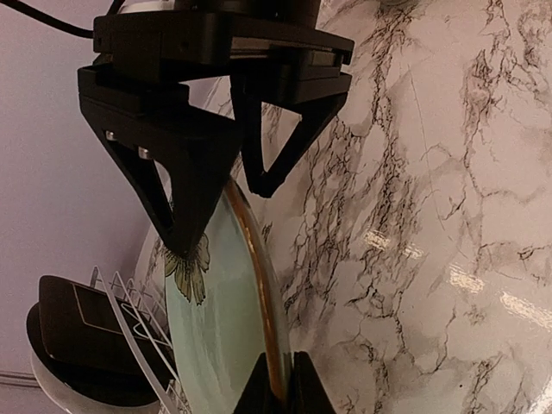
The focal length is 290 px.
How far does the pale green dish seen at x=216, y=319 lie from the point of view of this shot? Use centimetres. Approximately 15.7 centimetres.
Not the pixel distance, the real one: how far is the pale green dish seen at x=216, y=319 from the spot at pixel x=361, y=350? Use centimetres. Straight line: 14.2 centimetres.
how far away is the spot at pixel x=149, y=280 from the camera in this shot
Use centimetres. 50.7 centimetres.
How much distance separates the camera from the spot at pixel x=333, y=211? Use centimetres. I'd estimate 28.8 centimetres.
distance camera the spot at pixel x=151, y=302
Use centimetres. Close to 48.4 centimetres.
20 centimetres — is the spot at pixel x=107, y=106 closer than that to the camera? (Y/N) Y.
